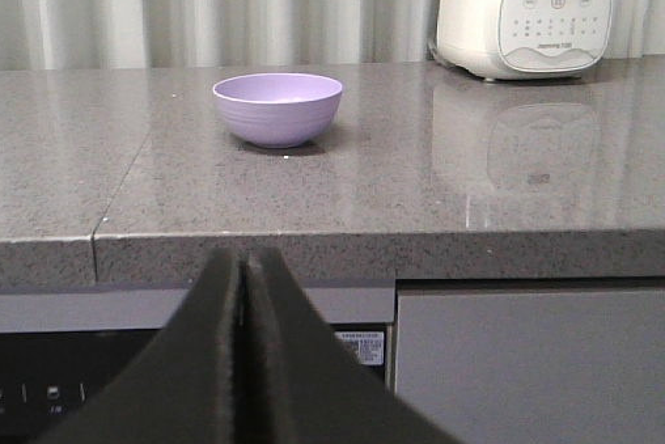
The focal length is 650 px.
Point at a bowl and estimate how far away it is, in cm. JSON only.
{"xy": [276, 110], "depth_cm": 60.8}
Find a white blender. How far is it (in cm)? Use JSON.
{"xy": [526, 1], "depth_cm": 84.3}
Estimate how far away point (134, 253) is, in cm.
48.2
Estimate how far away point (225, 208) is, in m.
0.52
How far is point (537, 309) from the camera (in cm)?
50.5
